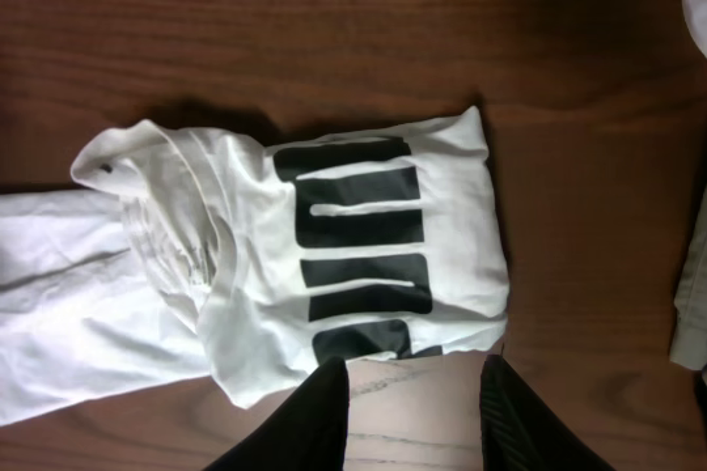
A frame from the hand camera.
Q1. What left-right shift would put the TCP in line with the white garment located at 259,262? A rough figure will do.
A1. For the white garment located at 259,262: 0.11 m to the left.

Q2. The white cloth located at 97,342 sideways from the fingers: how far? A rough figure will do.
A2. Something like 0.24 m to the left.

Q3. How far ahead of your fingertips is the white garment located at 259,262, counting only the way the gripper faces? A rough figure will do.
A3. Roughly 0.18 m.

